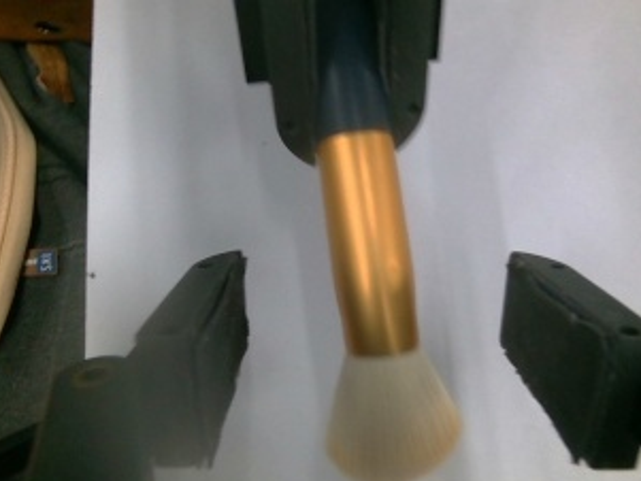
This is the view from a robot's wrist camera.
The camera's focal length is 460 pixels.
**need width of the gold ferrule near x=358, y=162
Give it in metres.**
0.014 metres

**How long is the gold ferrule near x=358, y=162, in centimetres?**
4.6 centimetres

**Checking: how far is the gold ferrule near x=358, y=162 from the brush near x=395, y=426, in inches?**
2.1 inches

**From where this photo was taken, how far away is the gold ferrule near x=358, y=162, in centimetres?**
9.2 centimetres

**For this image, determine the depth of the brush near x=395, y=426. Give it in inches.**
3.7 inches

